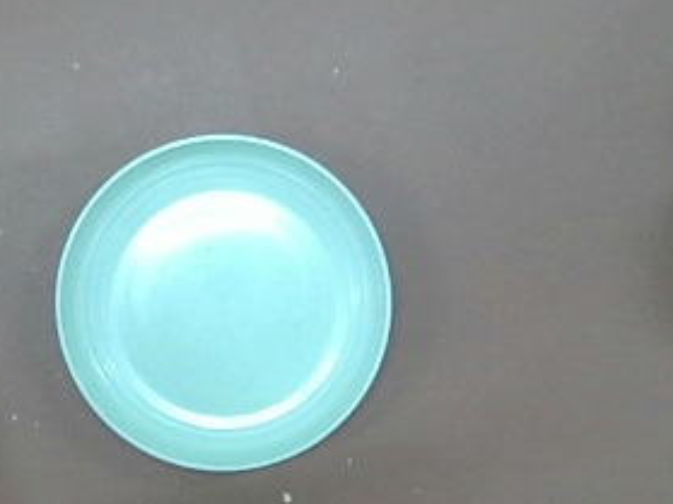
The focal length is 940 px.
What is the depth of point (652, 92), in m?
0.565
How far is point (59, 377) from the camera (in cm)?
58.3
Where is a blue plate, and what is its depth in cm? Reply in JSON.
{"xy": [225, 271], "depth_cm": 56.9}
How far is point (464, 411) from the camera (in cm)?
58.8
